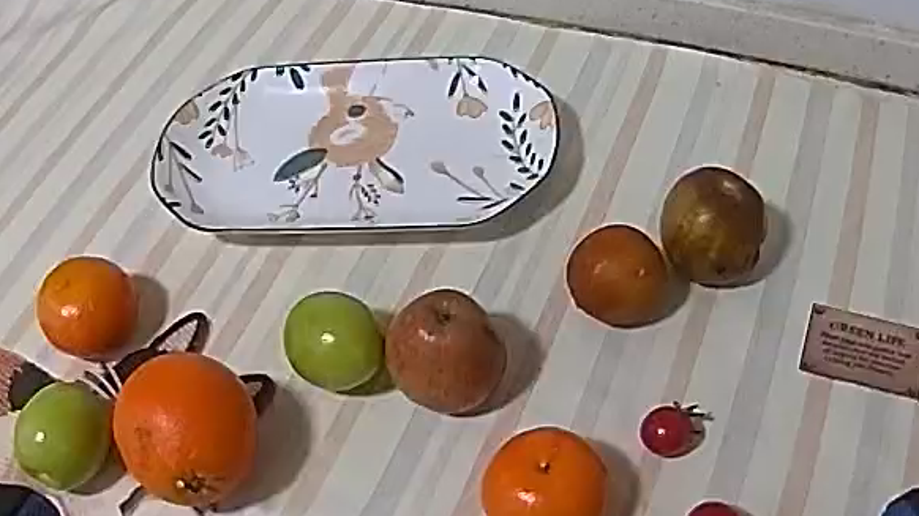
In real life, the one that is shorter in length out of the green apple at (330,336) and the oval patterned plate at (409,144) is the green apple.
With respect to the oval patterned plate at (409,144), the striped cloth at (15,158) is positioned to the left in the frame.
The vertical direction in the picture that takes the green apple to the striped cloth at (15,158) is up.
